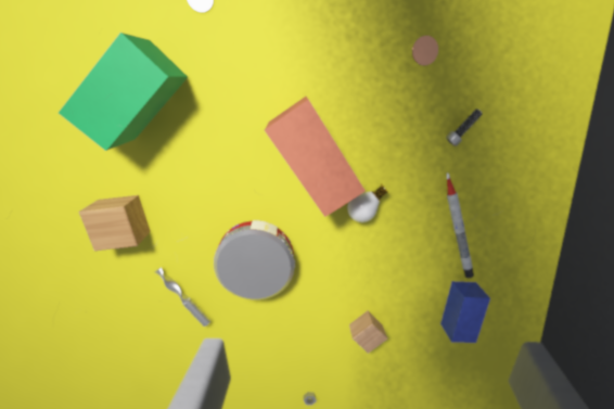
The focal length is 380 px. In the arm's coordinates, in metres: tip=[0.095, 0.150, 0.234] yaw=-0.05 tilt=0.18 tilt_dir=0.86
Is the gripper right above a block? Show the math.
Block: at (314, 156)
Spot straight below the gripper: (315, 159)
Error right in the image ≈ -0.001 m
Error up in the image ≈ 0.002 m
Image right, in the arm's axes = (cos(yaw), sin(yaw)) = (cos(-0.05), sin(-0.05)) = (0.999, -0.050)
Image up, in the arm's axes = (-sin(yaw), cos(yaw)) = (0.050, 0.999)
Move = error right * image right + error up * image up = -0.001 * (0.999, -0.050) + 0.002 * (0.050, 0.999) = (-0.001, 0.002) m
New position = tip + move = (0.095, 0.150) + (-0.001, 0.002) = (0.094, 0.152) m
Length of the move = sqrt((-0.001)^2 + 0.002^2) = 0.002 m
Lined up (within 0.02 m)? 0.002 < 0.02, so yes
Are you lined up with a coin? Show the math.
Coin: at (425, 50)
Spot straight below the gripper: (315, 159)
Error right in the image ≈ 0.111 m
Error up in the image ≈ 0.092 m
Image right, in the arm's axes = (cos(yaw), sin(yaw)) = (cos(-0.05), sin(-0.05)) = (0.999, -0.050)
Image up, in the arm's axes = (-sin(yaw), cos(yaw)) = (0.050, 0.999)
Move = error right * image right + error up * image up = 0.111 * (0.999, -0.050) + 0.092 * (0.050, 0.999) = (0.115, 0.086) m
New position = tip + move = (0.095, 0.150) + (0.115, 0.086) = (0.210, 0.236) m
Length of the move = sqrt(0.115^2 + 0.086^2) = 0.144 m
Lined up (within 0.02 m)? 0.144 >= 0.02, so no
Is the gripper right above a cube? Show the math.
Cube: at (115, 222)
Spot straight below the gripper: (315, 159)
Error right in the image ≈ -0.189 m
Error up in the image ≈ -0.066 m
Image right, in the arm's axes = (cos(yaw), sin(yaw)) = (cos(-0.05), sin(-0.05)) = (0.999, -0.050)
Image up, in the arm's axes = (-sin(yaw), cos(yaw)) = (0.050, 0.999)
Move = error right * image right + error up * image up = -0.189 * (0.999, -0.050) + (-0.066) * (0.050, 0.999) = (-0.192, -0.056) m
New position = tip + move = (0.095, 0.150) + (-0.192, -0.056) = (-0.097, 0.094) m
Length of the move = sqrt((-0.192)^2 + (-0.056)^2) = 0.200 m
Lined up (within 0.02 m)? 0.200 >= 0.02, so no
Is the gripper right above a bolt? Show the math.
Bolt: at (463, 128)
Spot straight below the gripper: (315, 159)
Error right in the image ≈ 0.156 m
Error up in the image ≈ 0.021 m
Image right, in the arm's axes = (cos(yaw), sin(yaw)) = (cos(-0.05), sin(-0.05)) = (0.999, -0.050)
Image up, in the arm's axes = (-sin(yaw), cos(yaw)) = (0.050, 0.999)
Move = error right * image right + error up * image up = 0.156 * (0.999, -0.050) + 0.021 * (0.050, 0.999) = (0.157, 0.013) m
New position = tip + move = (0.095, 0.150) + (0.157, 0.013) = (0.252, 0.163) m
Length of the move = sqrt(0.157^2 + 0.013^2) = 0.158 m
Lined up (within 0.02 m)? 0.158 >= 0.02, so no
